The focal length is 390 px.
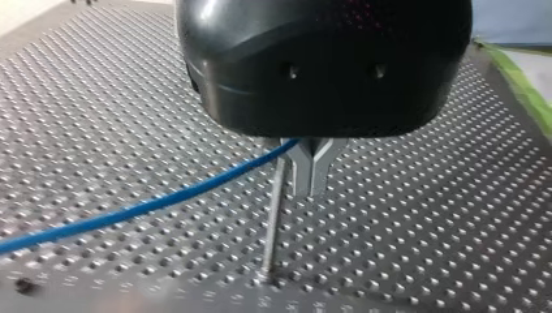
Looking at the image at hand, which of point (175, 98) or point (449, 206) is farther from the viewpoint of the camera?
point (175, 98)

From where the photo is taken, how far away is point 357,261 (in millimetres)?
322

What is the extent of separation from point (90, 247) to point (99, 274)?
0.030 meters

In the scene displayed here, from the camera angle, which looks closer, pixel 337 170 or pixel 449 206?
pixel 449 206

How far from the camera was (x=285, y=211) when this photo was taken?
1.193 ft

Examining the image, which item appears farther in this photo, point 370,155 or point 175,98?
point 175,98

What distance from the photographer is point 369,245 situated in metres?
0.339

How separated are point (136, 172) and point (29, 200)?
0.091 m

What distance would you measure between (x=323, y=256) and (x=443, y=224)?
12.4cm

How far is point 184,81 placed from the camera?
54.6 centimetres

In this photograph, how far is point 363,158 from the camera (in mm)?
439

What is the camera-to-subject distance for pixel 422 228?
1.179 ft

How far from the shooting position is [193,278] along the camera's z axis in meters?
0.295

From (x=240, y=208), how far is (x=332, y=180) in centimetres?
10.2

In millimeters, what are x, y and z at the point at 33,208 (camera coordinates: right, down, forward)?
(-209, 33, 336)

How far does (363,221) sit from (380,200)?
0.130ft

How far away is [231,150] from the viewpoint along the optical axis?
16.82 inches

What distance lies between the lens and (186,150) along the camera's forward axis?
42.0 centimetres

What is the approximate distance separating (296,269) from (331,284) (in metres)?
0.029

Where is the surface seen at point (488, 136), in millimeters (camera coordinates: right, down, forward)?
(264, -41, 503)

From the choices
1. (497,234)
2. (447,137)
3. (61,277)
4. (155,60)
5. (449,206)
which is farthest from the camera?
(155,60)

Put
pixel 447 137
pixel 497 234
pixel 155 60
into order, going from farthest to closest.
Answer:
pixel 155 60 → pixel 447 137 → pixel 497 234

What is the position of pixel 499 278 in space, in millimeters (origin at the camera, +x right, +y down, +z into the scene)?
(177, 89, 322)
